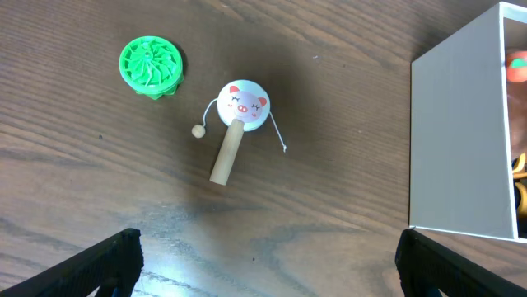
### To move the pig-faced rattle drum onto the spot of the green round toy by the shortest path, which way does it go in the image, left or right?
Left

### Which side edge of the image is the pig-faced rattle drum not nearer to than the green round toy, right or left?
Left

